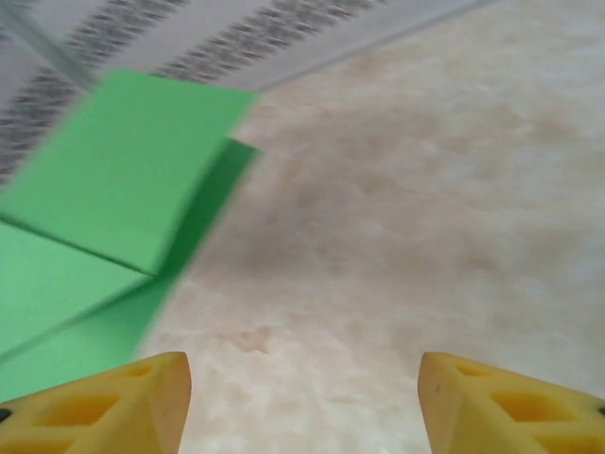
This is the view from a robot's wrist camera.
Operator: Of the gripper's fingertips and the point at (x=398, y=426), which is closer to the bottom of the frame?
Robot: The point at (x=398, y=426)
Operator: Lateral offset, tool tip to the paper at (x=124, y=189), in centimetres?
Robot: Left: 8.1 centimetres
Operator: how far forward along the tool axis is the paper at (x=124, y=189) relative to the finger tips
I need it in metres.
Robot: 0.090 metres
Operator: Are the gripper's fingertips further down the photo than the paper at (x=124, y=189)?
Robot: Yes
